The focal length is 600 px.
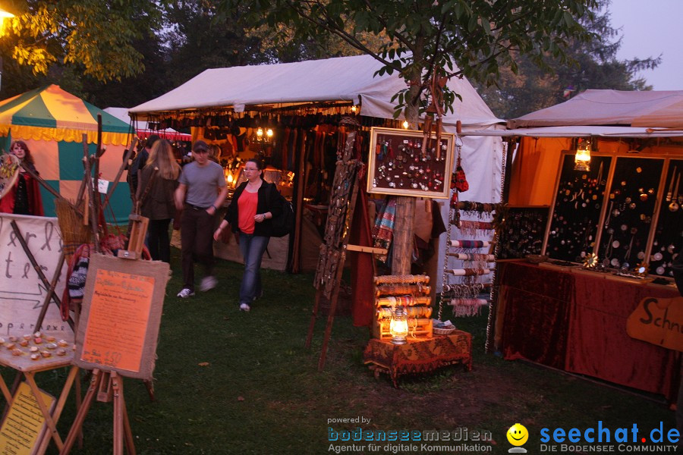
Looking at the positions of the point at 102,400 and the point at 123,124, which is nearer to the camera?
the point at 102,400

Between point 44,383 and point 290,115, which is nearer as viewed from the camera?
point 44,383

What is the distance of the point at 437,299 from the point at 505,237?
86.1 inches

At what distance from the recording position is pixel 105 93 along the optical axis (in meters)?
26.5

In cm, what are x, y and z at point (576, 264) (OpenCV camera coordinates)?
(219, 34, 555)

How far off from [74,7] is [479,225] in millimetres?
9140

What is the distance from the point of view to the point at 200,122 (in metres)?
10.0

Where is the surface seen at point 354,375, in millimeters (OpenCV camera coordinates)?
(111, 1240, 4977)

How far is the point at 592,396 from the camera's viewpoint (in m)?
4.83

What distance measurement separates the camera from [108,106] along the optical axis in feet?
88.6

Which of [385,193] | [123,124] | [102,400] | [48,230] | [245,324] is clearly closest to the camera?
[102,400]

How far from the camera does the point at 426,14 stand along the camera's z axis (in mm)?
4883

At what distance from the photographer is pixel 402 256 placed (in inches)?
204

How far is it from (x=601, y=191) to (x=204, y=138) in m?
8.16

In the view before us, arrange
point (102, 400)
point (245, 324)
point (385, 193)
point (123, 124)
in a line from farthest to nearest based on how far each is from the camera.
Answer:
point (123, 124), point (245, 324), point (385, 193), point (102, 400)

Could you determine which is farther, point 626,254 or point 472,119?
point 472,119

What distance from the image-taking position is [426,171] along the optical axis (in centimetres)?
491

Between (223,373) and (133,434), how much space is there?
1.17 m

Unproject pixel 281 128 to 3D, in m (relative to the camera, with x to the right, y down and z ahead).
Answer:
(-0.95, -1.58, 9.51)

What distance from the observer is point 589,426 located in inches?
168

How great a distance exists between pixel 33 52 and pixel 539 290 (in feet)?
37.2

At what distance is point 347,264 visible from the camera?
9133 mm

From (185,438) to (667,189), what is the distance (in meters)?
4.40
